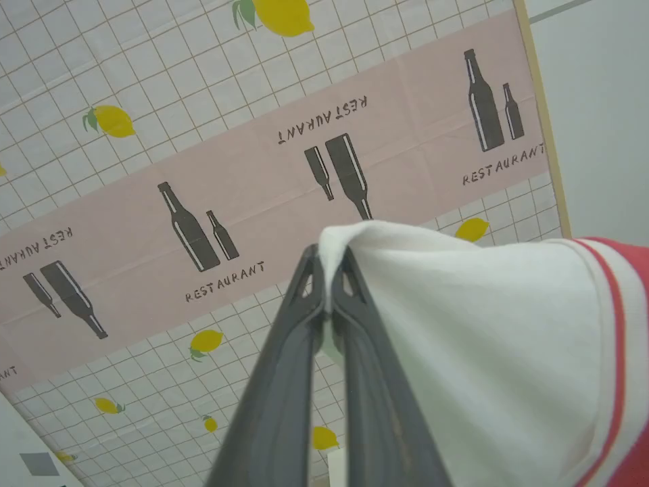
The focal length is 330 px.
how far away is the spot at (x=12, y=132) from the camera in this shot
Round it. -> 41 cm.
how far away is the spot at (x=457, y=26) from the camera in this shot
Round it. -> 43 cm.
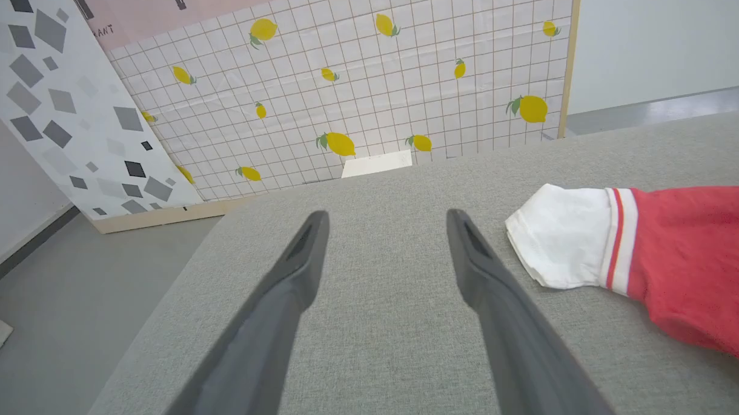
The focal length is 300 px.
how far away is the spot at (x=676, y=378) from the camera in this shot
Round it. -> 16 cm.
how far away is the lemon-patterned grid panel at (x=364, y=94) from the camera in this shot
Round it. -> 85 cm.
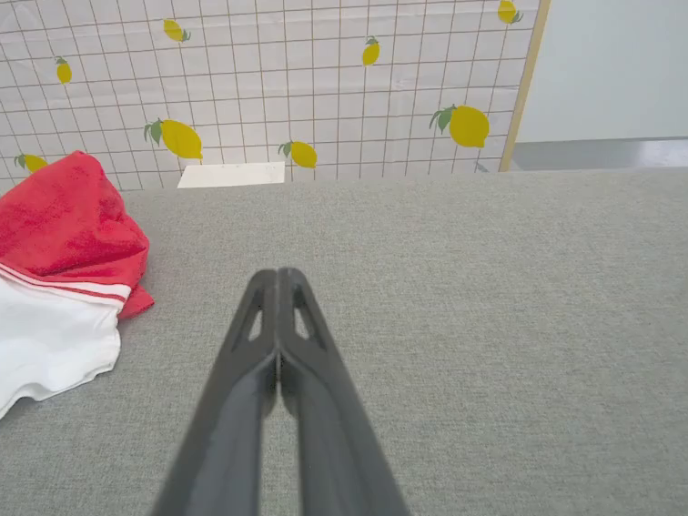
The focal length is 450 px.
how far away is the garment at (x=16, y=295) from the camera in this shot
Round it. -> 23 cm.
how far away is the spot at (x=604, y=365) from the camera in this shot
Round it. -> 27 cm.
